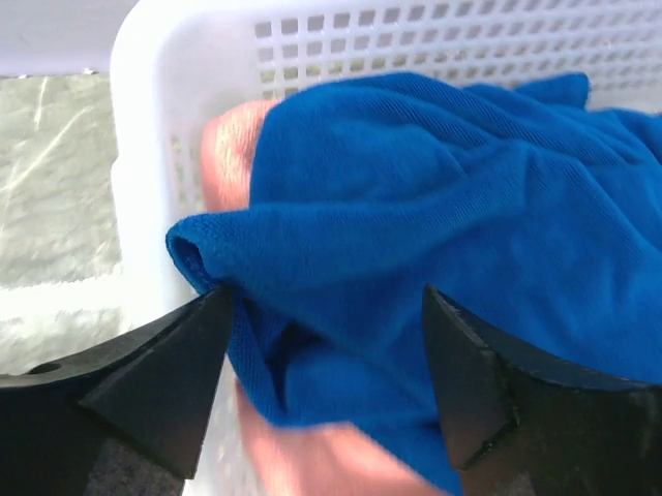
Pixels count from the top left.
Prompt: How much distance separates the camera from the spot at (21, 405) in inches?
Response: 2.1 inches

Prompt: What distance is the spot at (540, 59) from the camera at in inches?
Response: 8.3 inches

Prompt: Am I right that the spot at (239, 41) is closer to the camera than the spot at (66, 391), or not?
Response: Nope

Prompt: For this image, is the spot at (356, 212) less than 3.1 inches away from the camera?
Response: Nope

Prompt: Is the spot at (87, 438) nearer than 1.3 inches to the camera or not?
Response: Nope

